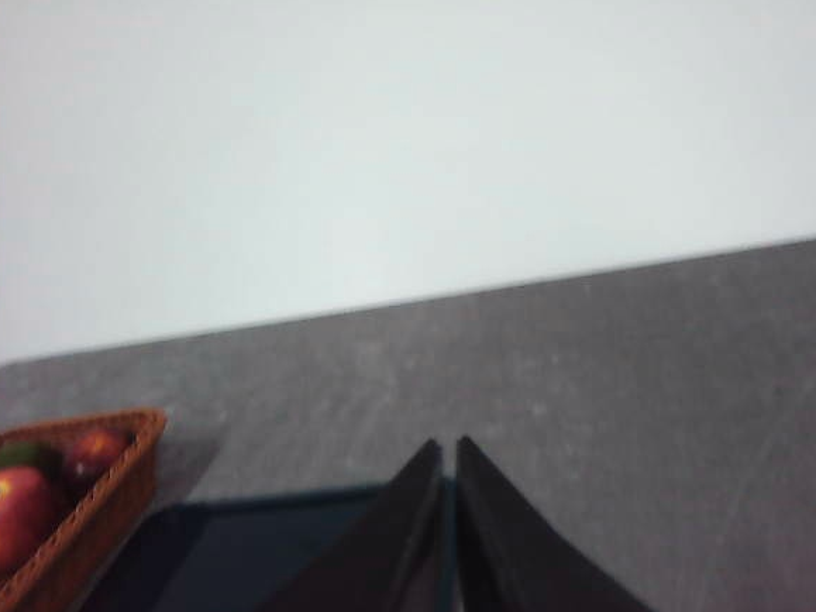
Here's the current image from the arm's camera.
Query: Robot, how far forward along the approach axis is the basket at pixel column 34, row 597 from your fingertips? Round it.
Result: about 8 inches
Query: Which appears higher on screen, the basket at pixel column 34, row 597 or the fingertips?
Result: the fingertips
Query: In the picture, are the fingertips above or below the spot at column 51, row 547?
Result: above
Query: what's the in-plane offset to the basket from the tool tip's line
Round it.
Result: left 11 inches, then down 10 inches
